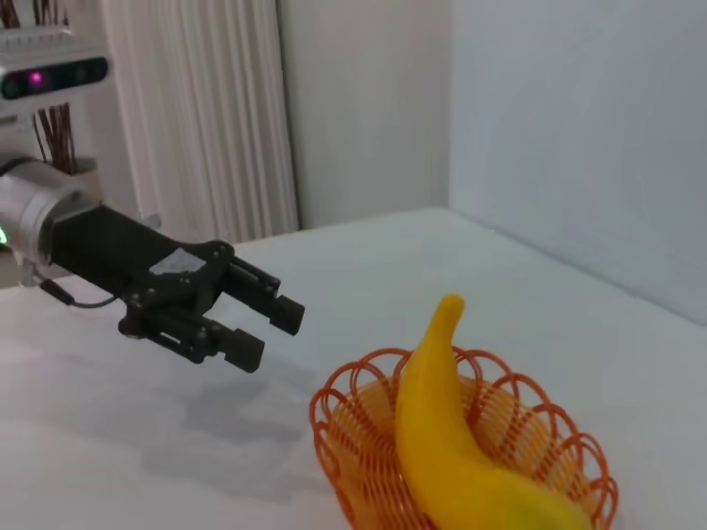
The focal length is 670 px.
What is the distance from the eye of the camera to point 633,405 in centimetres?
41.7

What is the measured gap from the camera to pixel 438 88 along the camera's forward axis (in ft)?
2.788

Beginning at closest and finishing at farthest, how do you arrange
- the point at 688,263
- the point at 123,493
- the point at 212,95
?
the point at 123,493, the point at 688,263, the point at 212,95

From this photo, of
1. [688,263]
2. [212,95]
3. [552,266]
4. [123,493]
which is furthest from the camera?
[212,95]

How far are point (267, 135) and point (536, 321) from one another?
0.982m

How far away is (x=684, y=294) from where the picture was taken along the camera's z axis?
52.6cm

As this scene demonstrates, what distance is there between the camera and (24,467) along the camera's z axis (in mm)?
395

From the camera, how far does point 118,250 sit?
368mm

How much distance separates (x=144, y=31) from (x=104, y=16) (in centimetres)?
6.8

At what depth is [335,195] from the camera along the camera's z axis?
128.4cm

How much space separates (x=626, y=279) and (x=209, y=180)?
0.970 metres

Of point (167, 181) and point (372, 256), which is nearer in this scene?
point (372, 256)

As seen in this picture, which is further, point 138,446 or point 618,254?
point 618,254

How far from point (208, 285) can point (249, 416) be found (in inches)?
4.08

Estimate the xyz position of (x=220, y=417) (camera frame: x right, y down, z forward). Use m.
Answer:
(-0.090, 0.097, 0.429)

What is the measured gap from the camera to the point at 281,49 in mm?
1378

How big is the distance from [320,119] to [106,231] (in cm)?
93.8

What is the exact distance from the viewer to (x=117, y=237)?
374mm

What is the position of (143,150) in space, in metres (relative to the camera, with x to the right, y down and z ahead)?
(-0.416, -0.222, 1.286)

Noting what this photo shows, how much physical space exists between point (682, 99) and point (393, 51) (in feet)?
1.699

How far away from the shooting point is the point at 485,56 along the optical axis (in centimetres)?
71.5

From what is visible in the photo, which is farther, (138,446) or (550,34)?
(550,34)

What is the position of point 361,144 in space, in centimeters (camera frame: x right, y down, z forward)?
(0.1, -20.4, 111.2)
